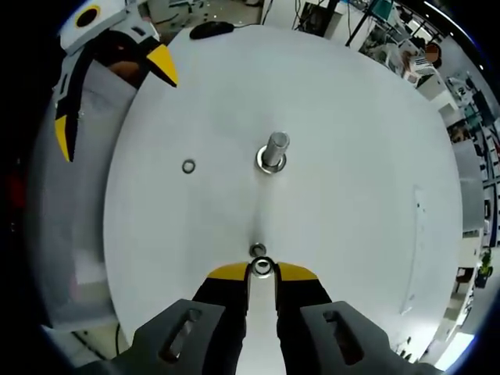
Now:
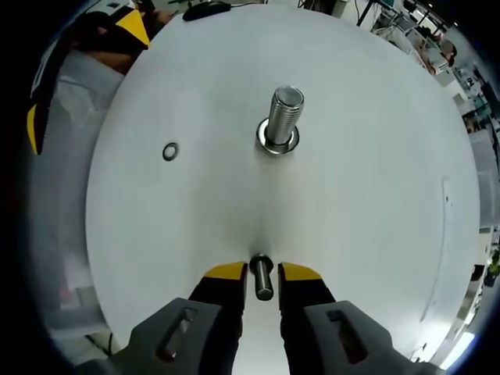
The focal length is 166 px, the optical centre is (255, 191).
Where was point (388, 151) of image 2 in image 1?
[361, 169]
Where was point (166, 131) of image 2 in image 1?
[181, 148]
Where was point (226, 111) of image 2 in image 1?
[232, 137]
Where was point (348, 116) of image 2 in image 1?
[328, 141]
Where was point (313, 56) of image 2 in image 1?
[304, 86]
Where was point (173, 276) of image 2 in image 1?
[187, 265]
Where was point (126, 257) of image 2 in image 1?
[144, 252]
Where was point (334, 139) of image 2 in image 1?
[314, 161]
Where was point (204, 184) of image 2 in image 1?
[215, 194]
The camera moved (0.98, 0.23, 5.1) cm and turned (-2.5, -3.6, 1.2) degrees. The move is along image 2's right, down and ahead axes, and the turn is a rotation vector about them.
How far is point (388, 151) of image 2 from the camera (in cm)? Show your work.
Same point in image 1: (361, 169)
Lens distortion: too large to triangulate
Estimated depth: about 14.9 cm
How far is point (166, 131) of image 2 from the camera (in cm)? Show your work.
Same point in image 1: (181, 148)
Lens distortion: too large to triangulate
Estimated depth: about 14.7 cm
